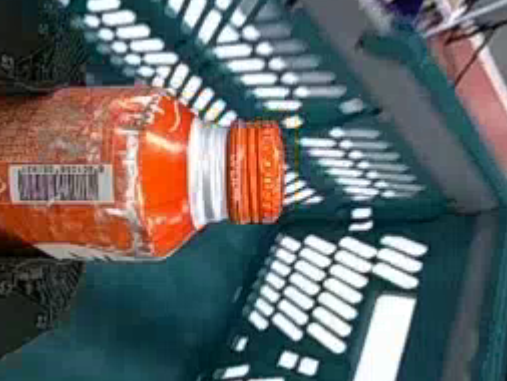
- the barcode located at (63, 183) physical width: 0.5 inches.
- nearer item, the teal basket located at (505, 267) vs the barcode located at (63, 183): The barcode.
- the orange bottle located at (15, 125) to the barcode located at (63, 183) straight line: 1.2 inches.
